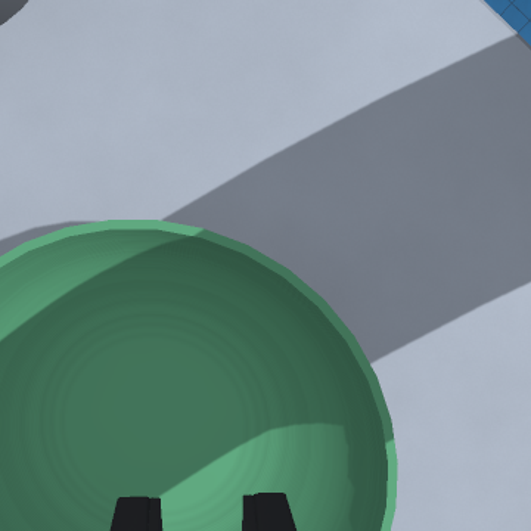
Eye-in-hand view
hand-frame displacement to the surface at (47, 266):
left 50 millimeters, up 2 millimeters, forward 107 millimeters
the bowl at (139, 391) L-R distance from jaws:
left 21 millimeters
camera range to the bowl:
255 millimeters
sideways move to the surface at (25, 460):
left 67 millimeters
the surface at (25, 460) forward offset from the jaw tips along the gripper's axis:
102 millimeters
